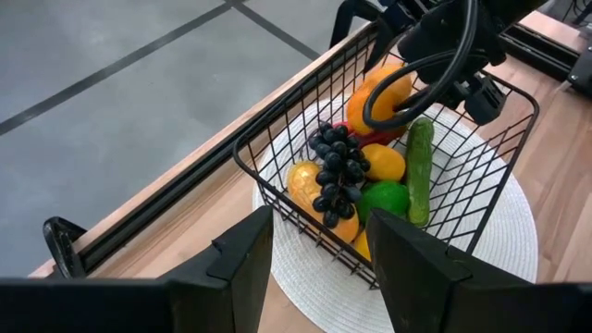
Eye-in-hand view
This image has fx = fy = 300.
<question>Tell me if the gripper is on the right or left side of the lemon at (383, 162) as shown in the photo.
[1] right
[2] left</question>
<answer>[2] left</answer>
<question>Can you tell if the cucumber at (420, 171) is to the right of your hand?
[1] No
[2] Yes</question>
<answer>[2] Yes</answer>
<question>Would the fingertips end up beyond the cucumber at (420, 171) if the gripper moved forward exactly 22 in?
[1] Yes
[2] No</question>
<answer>[1] Yes</answer>
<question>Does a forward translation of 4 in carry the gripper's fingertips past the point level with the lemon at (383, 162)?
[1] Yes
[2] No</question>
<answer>[2] No</answer>
